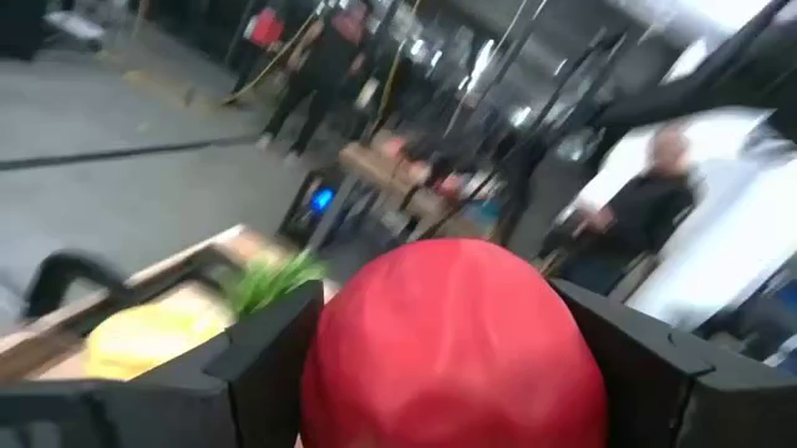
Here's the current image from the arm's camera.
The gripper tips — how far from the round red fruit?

3.7 centimeters

